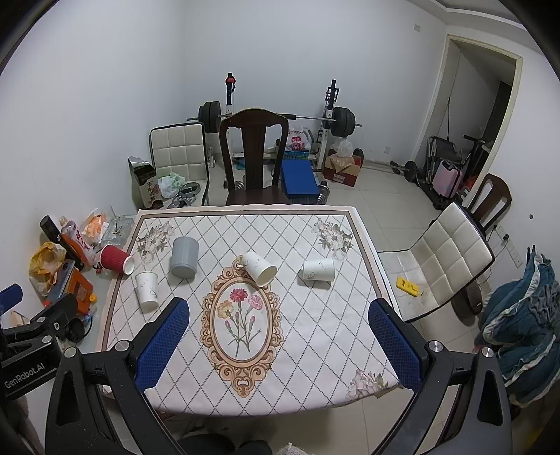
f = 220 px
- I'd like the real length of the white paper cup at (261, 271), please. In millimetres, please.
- 107 mm
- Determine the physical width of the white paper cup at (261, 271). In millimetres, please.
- 61 mm
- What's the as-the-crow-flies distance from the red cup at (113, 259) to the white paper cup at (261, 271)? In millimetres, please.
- 483 mm
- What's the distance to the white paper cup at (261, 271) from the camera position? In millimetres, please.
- 570 mm
